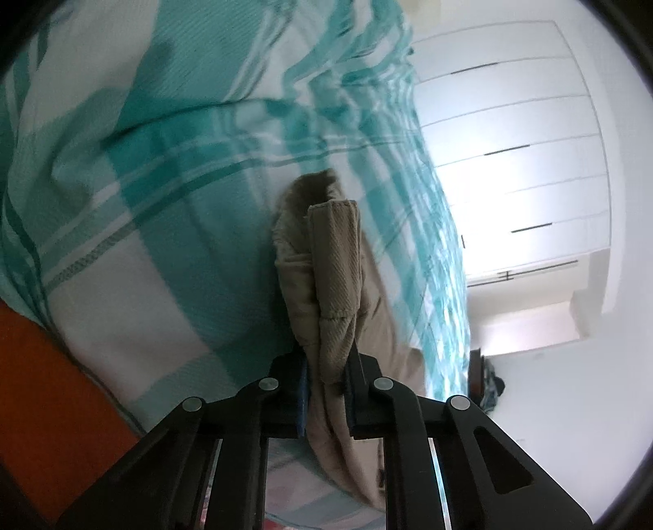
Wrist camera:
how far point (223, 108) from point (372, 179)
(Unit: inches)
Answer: 13.1 in
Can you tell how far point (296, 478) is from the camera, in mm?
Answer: 134 mm
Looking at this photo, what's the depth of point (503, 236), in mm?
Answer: 1998 mm
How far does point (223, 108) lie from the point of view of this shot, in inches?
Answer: 5.1 in
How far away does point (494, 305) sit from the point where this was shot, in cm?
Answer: 269.1 cm
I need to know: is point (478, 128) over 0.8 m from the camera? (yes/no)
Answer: yes
